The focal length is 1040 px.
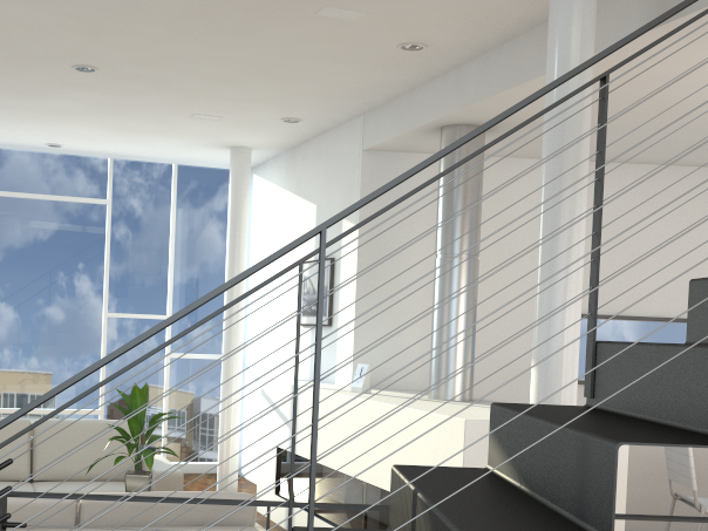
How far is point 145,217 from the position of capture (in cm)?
802

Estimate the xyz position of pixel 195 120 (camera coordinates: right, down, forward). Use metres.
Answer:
(-0.97, -0.88, 6.36)

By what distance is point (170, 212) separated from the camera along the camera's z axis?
8091 mm

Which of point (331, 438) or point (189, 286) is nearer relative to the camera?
point (331, 438)

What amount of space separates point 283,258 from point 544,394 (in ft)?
13.6

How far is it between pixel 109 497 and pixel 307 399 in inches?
123

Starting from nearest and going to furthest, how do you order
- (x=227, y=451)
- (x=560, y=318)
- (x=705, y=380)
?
(x=705, y=380)
(x=560, y=318)
(x=227, y=451)

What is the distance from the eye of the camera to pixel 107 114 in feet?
20.6

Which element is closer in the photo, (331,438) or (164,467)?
(331,438)

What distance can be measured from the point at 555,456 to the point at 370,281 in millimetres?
3958

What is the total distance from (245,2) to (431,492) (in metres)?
2.50

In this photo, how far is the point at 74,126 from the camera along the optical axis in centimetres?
667

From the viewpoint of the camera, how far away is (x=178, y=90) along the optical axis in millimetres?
5589

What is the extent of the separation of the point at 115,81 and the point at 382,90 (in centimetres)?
138

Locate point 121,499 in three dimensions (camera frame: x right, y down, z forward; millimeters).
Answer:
(-594, 597, 2587)

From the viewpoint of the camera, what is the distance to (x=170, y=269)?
8038 mm

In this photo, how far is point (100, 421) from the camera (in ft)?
20.1

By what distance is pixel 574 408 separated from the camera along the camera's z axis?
2530 mm

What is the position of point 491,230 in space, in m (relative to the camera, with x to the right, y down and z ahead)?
(0.79, -0.20, 6.07)

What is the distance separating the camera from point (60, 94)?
576 centimetres

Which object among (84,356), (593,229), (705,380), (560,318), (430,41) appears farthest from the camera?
(84,356)

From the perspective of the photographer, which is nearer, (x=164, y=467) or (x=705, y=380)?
(x=705, y=380)

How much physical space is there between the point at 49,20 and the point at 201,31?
63 centimetres
